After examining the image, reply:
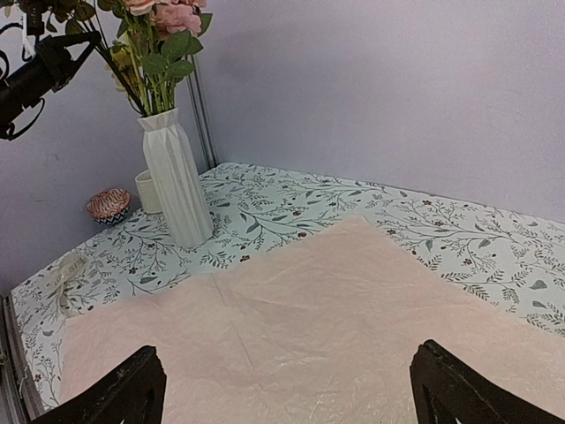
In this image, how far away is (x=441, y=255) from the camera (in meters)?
0.402

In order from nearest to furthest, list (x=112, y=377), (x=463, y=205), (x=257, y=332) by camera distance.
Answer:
(x=112, y=377), (x=257, y=332), (x=463, y=205)

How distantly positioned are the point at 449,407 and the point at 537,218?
553 mm

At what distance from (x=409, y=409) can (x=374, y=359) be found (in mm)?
68

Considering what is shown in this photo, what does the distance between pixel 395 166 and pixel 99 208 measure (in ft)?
2.305

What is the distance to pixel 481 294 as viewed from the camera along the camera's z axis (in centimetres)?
32.2

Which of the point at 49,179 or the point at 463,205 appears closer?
the point at 463,205

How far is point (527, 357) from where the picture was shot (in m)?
0.225

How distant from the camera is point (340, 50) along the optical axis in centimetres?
53.0

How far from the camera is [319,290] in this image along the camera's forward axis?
1.269ft

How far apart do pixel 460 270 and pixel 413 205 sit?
192mm

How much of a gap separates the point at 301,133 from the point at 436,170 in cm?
31.7

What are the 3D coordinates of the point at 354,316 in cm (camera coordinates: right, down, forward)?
(8.4, 12.6, 33.7)

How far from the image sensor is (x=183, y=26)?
362 mm

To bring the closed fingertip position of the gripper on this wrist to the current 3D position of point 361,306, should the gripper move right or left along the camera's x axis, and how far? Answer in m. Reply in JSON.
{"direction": "right", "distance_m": 0.094}

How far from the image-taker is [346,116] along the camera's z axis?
1.955ft

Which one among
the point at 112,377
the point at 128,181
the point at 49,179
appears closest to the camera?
the point at 112,377

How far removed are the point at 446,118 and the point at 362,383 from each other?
45.3 centimetres

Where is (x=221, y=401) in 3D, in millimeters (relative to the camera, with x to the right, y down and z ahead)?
(-63, 192, 257)

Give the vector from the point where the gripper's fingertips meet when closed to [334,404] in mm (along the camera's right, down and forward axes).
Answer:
(46, 131, 149)

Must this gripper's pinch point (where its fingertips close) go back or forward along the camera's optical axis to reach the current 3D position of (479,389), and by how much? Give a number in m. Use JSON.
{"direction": "back", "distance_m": 0.036}

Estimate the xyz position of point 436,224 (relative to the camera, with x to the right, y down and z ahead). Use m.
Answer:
(0.261, 0.024, 0.469)

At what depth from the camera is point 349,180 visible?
665 mm

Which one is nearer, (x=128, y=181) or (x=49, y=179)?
(x=49, y=179)

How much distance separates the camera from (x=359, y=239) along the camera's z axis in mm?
467

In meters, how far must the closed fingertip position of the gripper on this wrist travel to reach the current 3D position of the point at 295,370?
0.222

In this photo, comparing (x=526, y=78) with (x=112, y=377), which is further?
(x=526, y=78)
